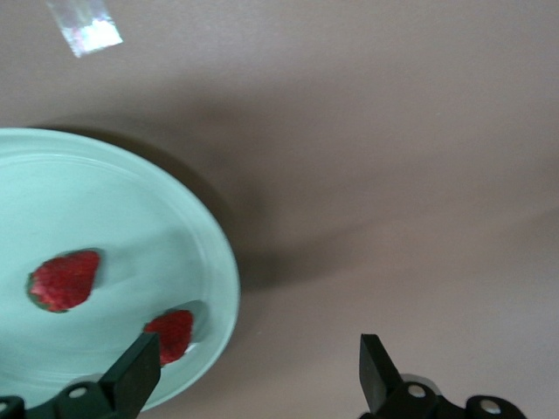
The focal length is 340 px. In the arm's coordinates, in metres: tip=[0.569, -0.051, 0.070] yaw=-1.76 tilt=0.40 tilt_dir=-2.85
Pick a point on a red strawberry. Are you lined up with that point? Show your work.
Red strawberry: pixel (61, 284)
Going straight down, the gripper lands at: (245, 258)
Gap right in the picture ≈ -0.104 m
Gap up in the picture ≈ 0.014 m, ignoring height (the point only appears below the landing spot because of the viewpoint)
Picture right, in the arm's axes = (cos(yaw), sin(yaw)) = (cos(-1.76), sin(-1.76)) = (-0.188, -0.982)
Picture up, in the arm's axes = (-sin(yaw), cos(yaw)) = (0.982, -0.188)
Move = gap right × picture right + gap up × picture up = -0.104 × (-0.188, -0.982) + 0.014 × (0.982, -0.188) = (0.033, 0.099) m
New position = tip + move = (0.569, -0.051) + (0.033, 0.099) = (0.602, 0.048) m
Distance to move = √(0.033² + 0.099²) = 0.104 m
Lined up (within 0.02 m)? 0.104 ≥ 0.02, so no
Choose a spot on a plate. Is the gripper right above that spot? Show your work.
Plate: pixel (76, 192)
Going straight down, the gripper lands at: (245, 258)
Gap right in the picture ≈ -0.092 m
Gap up in the picture ≈ 0.059 m
Picture right, in the arm's axes = (cos(yaw), sin(yaw)) = (cos(-1.76), sin(-1.76)) = (-0.188, -0.982)
Picture up, in the arm's axes = (-sin(yaw), cos(yaw)) = (0.982, -0.188)
Move = gap right × picture right + gap up × picture up = -0.092 × (-0.188, -0.982) + 0.059 × (0.982, -0.188) = (0.075, 0.079) m
New position = tip + move = (0.569, -0.051) + (0.075, 0.079) = (0.644, 0.028) m
Distance to move = √(0.075² + 0.079²) = 0.109 m
Lined up (within 0.02 m)? 0.109 ≥ 0.02, so no
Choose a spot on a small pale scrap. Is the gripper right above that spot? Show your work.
Small pale scrap: pixel (84, 21)
Going straight down, the gripper lands at: (245, 258)
Gap right in the picture ≈ -0.068 m
Gap up in the picture ≈ 0.144 m
Picture right, in the arm's axes = (cos(yaw), sin(yaw)) = (cos(-1.76), sin(-1.76)) = (-0.188, -0.982)
Picture up, in the arm's axes = (-sin(yaw), cos(yaw)) = (0.982, -0.188)
Move = gap right × picture right + gap up × picture up = -0.068 × (-0.188, -0.982) + 0.144 × (0.982, -0.188) = (0.154, 0.040) m
New position = tip + move = (0.569, -0.051) + (0.154, 0.040) = (0.723, -0.011) m
Distance to move = √(0.154² + 0.040²) = 0.159 m
Lined up (within 0.02 m)? 0.159 ≥ 0.02, so no
